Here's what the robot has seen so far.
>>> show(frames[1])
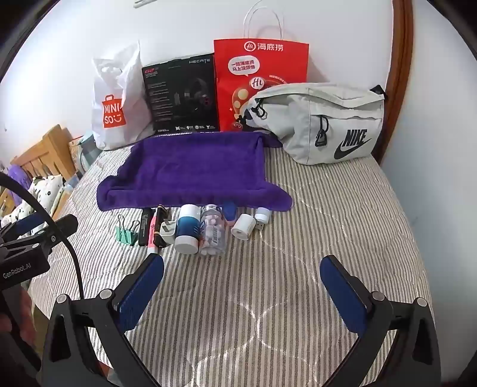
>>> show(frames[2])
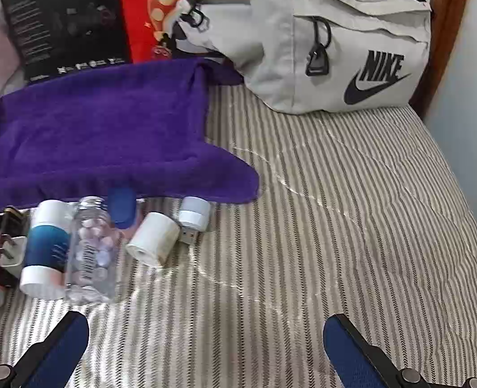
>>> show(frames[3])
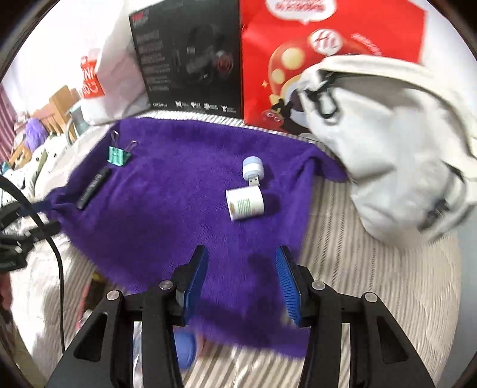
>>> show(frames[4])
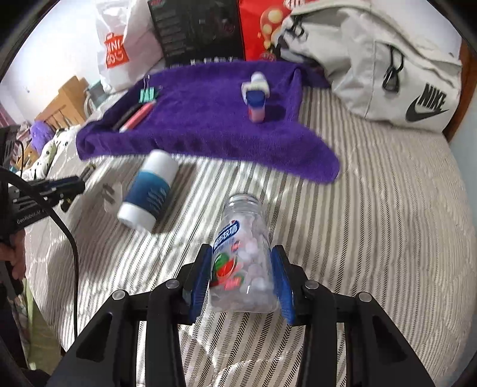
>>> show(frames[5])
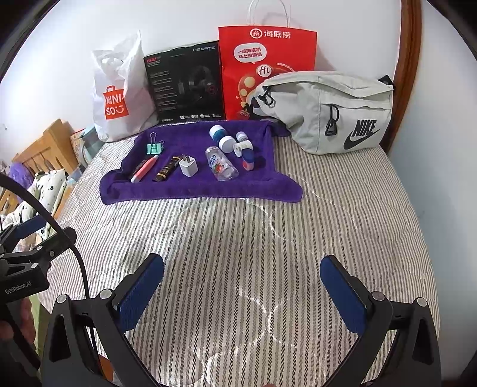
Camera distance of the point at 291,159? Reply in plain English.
Along the camera's viewing axis, the point at 291,159 is 37.6 cm out.
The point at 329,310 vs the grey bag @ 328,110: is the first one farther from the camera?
No
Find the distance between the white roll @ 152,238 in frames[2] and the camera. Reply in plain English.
Measured from the camera, the white roll @ 152,238 in frames[2] is 18.0 cm away.
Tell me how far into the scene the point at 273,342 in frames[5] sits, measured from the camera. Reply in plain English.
The distance between the camera and the point at 273,342 in frames[5] comes out to 17.7 cm.
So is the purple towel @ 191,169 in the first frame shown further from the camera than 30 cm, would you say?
Yes
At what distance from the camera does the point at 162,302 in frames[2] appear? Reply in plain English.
The camera sees the point at 162,302 in frames[2] at a depth of 17.6 cm.
